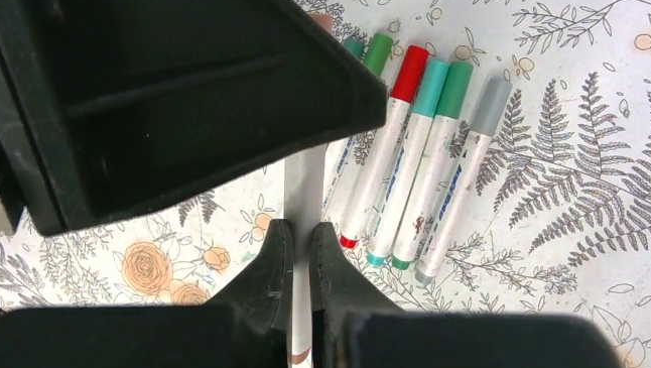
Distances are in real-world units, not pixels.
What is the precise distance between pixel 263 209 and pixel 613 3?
8.84 inches

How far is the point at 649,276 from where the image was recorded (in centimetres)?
24.2

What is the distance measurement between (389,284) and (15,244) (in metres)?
0.29

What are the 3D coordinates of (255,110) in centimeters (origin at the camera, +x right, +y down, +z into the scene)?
(-1.7, -1.7, 10.2)

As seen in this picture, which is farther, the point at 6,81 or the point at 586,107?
the point at 586,107

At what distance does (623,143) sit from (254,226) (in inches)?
8.51

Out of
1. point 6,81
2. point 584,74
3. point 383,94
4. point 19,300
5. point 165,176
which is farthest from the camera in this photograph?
point 19,300

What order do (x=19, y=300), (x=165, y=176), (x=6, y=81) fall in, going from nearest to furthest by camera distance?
(x=6, y=81)
(x=165, y=176)
(x=19, y=300)

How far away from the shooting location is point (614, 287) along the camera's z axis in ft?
0.81

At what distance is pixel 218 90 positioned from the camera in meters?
0.10

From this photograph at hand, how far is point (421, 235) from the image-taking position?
26.1 cm

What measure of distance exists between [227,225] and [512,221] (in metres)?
0.18

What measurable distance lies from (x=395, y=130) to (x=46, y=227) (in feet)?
0.65

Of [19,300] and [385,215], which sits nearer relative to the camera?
[385,215]

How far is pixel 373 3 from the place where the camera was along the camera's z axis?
25.0cm

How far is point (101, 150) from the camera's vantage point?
87 mm

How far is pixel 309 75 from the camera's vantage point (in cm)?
10.5

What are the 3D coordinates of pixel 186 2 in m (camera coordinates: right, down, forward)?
(-0.028, -0.036, 0.086)

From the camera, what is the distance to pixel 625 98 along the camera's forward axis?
0.23 metres

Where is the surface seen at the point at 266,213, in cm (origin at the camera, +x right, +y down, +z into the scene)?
(-3.9, 1.9, 28.2)

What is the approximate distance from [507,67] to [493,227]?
90 mm

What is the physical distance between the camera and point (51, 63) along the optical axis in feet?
0.23

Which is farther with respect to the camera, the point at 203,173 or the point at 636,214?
the point at 636,214
